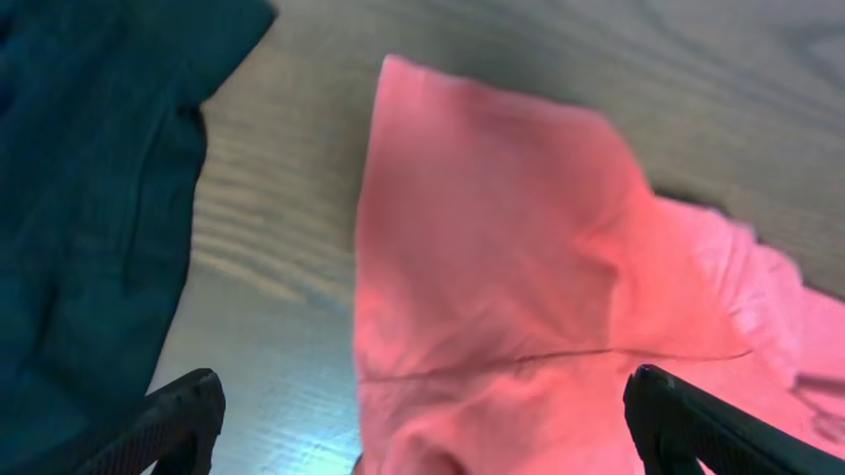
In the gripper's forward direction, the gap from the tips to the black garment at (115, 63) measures 0.206 m.
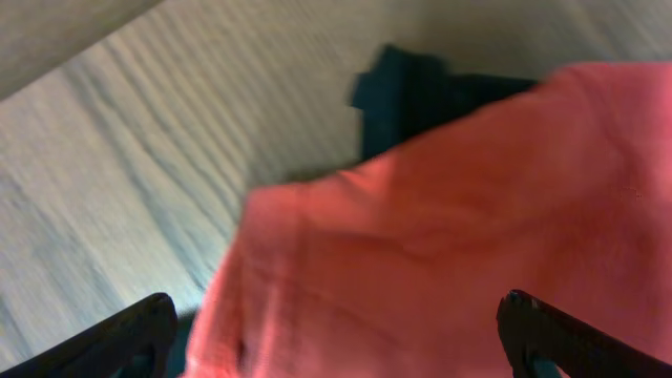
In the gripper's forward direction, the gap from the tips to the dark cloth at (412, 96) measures 0.075 m.
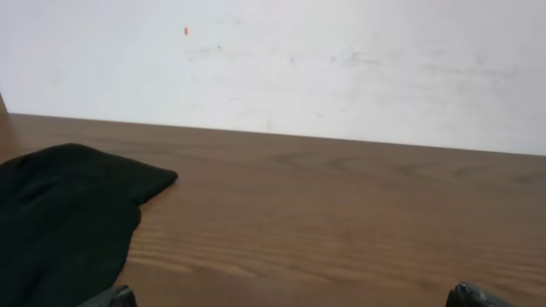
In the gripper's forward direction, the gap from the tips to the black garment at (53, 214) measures 0.241 m.
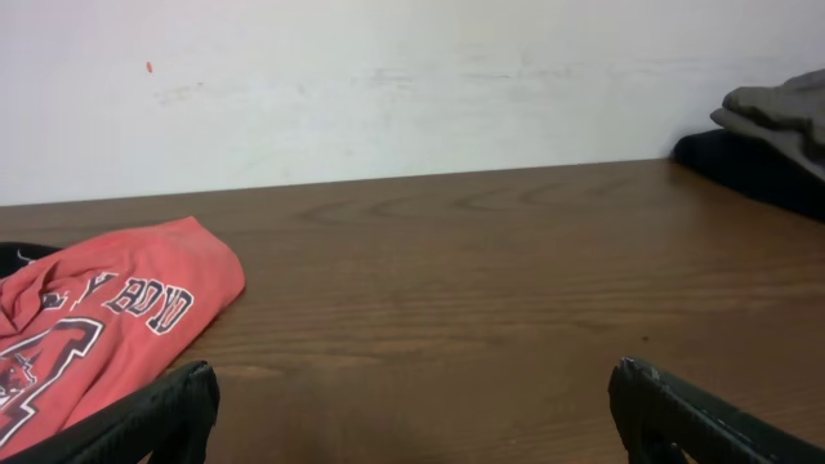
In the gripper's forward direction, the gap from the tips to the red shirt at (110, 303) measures 0.219 m.
